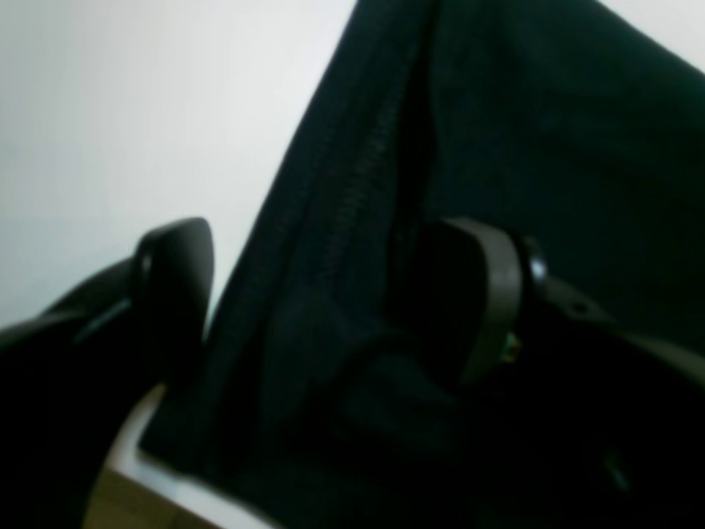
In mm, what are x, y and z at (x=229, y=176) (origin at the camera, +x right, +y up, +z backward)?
(-41, 29, -130)

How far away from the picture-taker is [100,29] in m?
0.130

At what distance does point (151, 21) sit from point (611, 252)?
16.7 centimetres

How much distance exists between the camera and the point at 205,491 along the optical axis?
0.332 ft

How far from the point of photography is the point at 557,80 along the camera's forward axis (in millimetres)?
128

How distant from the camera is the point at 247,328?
0.104 m

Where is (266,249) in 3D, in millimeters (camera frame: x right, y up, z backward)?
(-24, 4, -108)

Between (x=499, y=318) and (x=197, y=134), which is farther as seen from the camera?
(x=197, y=134)

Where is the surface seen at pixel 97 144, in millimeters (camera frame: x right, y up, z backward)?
(-85, 40, -127)

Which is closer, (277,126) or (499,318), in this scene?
(499,318)

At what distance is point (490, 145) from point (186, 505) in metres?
0.134

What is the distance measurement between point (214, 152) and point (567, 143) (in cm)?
11.2

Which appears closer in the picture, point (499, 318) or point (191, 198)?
point (499, 318)

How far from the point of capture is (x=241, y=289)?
106mm

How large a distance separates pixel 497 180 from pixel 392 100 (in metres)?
0.039

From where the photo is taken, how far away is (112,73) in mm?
129

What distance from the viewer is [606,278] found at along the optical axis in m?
0.124

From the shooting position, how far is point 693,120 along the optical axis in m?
0.148

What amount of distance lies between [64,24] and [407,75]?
118 mm

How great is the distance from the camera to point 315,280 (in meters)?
0.108

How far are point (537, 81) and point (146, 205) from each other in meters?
0.130
